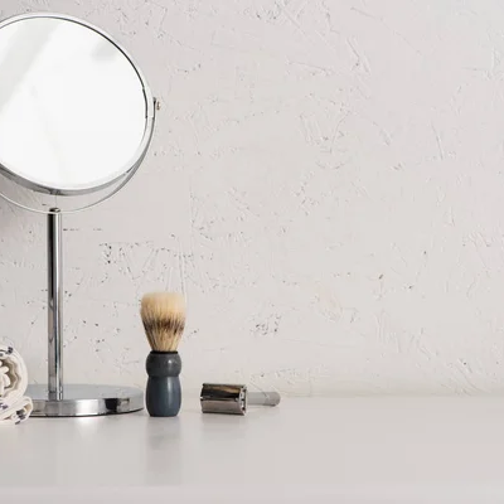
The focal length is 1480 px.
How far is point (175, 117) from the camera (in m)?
1.509
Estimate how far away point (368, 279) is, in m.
1.508
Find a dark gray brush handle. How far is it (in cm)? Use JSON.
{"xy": [164, 383], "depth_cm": 130.3}
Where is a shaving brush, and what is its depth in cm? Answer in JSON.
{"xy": [164, 352], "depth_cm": 129.6}
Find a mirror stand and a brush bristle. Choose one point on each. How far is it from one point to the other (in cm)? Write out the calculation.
Mirror stand: pixel (53, 149), depth ≈ 135.9 cm
Brush bristle: pixel (164, 319), depth ≈ 128.4 cm
Gap in the image plane ≈ 18.5 cm
Depth gap = 135.9 - 128.4 = 7.5 cm
Distance = √(gap in the image plane² + depth gap²) = √(18.5² + 7.5²) = 20.0 cm
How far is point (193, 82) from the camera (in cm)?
151.2
